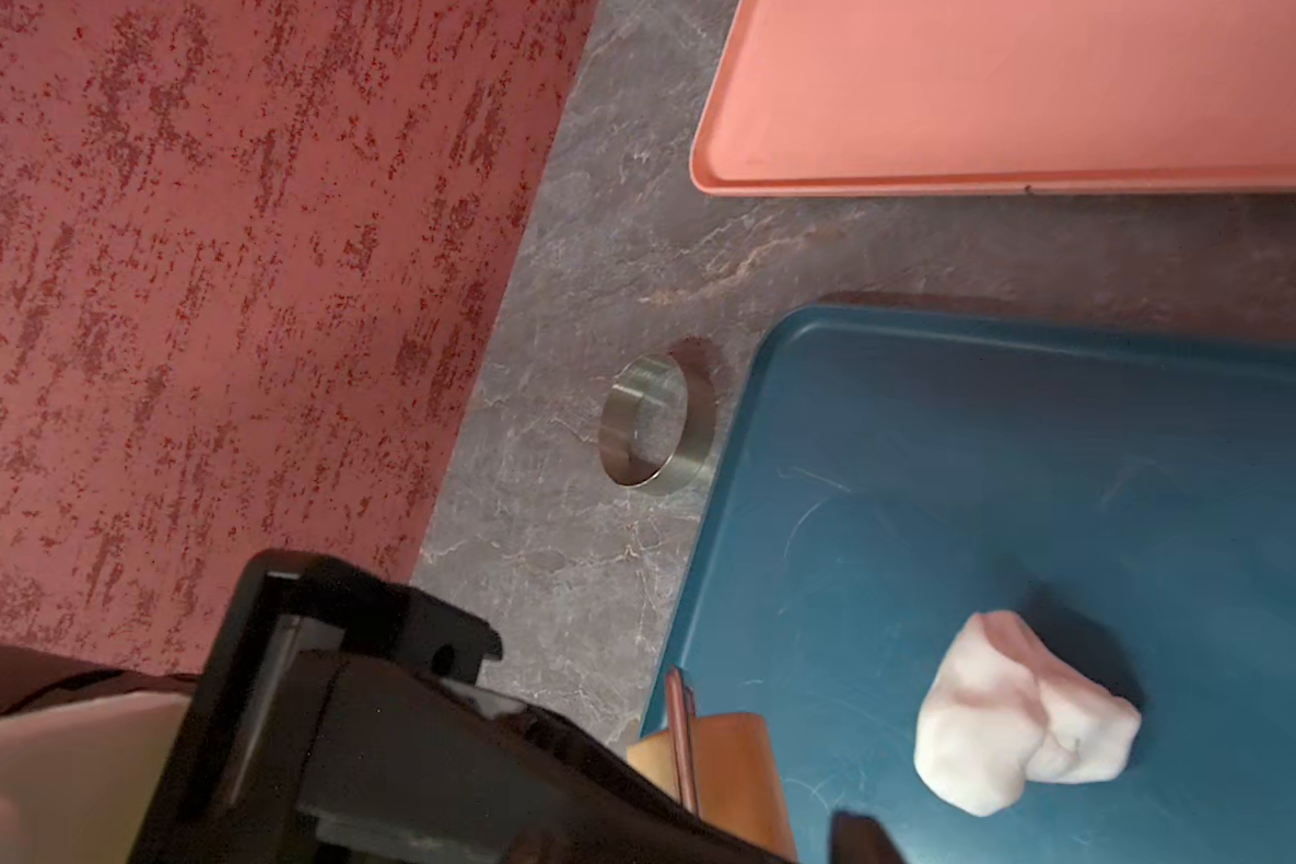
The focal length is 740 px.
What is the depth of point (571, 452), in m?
0.543
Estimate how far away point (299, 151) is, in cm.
62.1
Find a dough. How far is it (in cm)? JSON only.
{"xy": [1019, 714], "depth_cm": 23.6}
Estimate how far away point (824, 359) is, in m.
0.386
